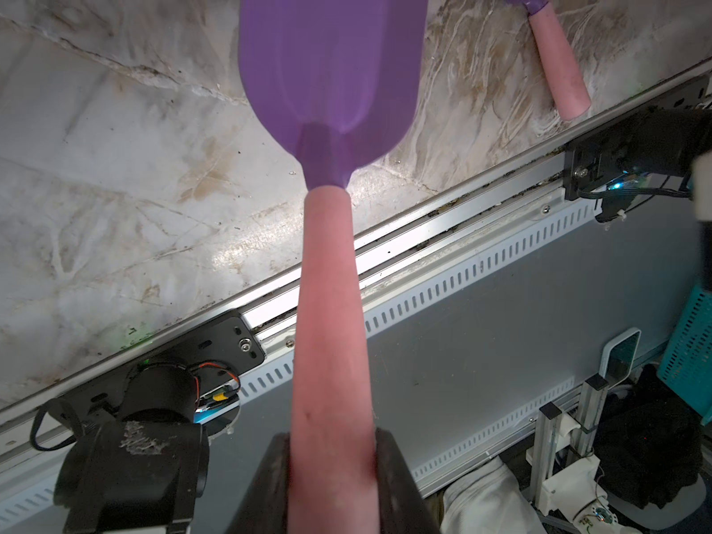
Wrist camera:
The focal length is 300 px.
Question: Quick one: depth of the spot at <380, 329> in cm? Reply in plain English.
Answer: Estimated at 38.3 cm.

Question: Depth reading at the spot at <427, 35> in cm? Reply in plain English.
Answer: Estimated at 26.8 cm.

Question: Quick one: depth of the spot at <519, 204> in cm? Reply in plain English.
Answer: Close to 38.4 cm.

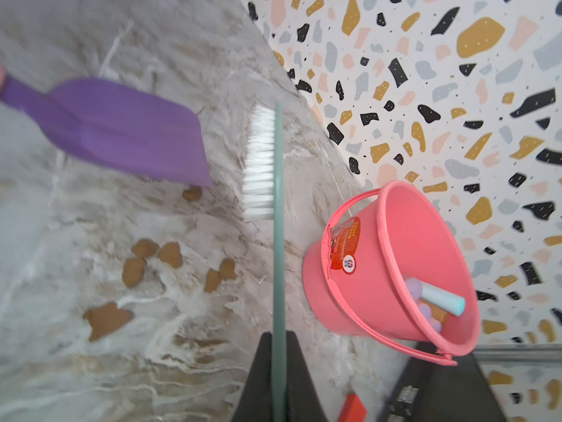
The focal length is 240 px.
Question: Quick one: depth of the spot at <109, 75> in cm? Reply in plain English.
Answer: Estimated at 33.7 cm.

Question: Depth reading at the spot at <333, 95> in cm? Reply in plain English.
Answer: Estimated at 62.3 cm.

Question: Quick one: depth of the spot at <165, 390> in cm? Reply in plain English.
Answer: Close to 24.2 cm.

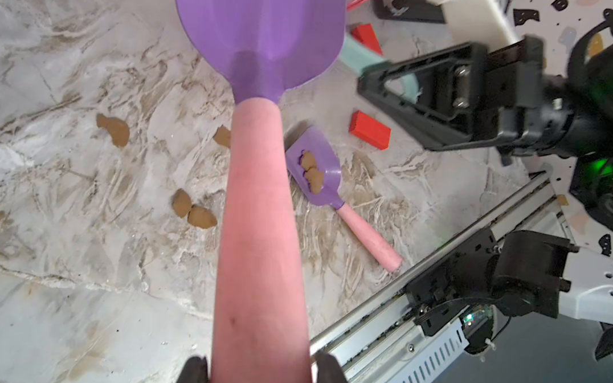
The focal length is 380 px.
Question: Quick one: depth of the spot at <478, 61> in cm? Reply in plain English.
Answer: Estimated at 27.6 cm.

Question: Depth reading at the spot at <258, 181> in cm? Reply in plain English.
Answer: Estimated at 11.3 cm.

Question: Quick one: depth of the spot at <125, 8> in cm? Reply in plain English.
Answer: Close to 40.0 cm.

